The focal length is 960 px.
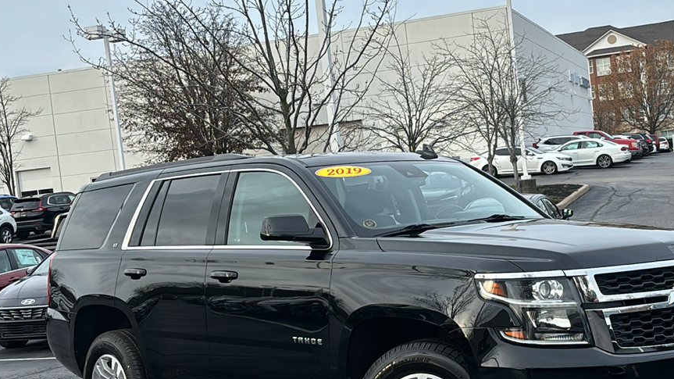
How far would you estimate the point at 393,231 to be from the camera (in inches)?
215

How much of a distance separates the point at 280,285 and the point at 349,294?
22.4 inches

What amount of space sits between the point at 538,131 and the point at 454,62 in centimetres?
1042

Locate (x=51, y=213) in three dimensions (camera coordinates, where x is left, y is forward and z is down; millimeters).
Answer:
(11458, 39426, 992)

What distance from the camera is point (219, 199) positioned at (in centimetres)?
637

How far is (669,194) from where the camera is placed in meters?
29.0

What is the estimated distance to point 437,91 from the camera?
36.8 metres

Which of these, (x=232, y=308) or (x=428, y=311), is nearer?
(x=428, y=311)

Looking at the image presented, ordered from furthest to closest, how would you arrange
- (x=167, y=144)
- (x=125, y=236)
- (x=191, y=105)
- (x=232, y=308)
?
1. (x=167, y=144)
2. (x=191, y=105)
3. (x=125, y=236)
4. (x=232, y=308)

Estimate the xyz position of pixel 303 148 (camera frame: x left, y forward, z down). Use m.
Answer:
(0.47, 13.71, -0.57)

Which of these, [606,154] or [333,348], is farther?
[606,154]

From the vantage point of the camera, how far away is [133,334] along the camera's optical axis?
22.5ft

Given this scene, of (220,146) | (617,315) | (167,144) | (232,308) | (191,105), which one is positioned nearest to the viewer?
(617,315)

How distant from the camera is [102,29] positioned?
21235 millimetres

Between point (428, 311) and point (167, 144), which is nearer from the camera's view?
point (428, 311)

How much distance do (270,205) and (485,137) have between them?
25690 mm

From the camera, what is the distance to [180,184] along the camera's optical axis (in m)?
6.76

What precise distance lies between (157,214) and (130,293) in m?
0.58

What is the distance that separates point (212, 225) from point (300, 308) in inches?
44.3

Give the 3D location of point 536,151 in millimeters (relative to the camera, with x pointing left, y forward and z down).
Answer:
(-9276, 44174, -1749)

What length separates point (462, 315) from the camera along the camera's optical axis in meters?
4.66

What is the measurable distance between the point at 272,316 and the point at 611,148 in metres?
43.6

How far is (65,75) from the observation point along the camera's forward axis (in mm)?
56718
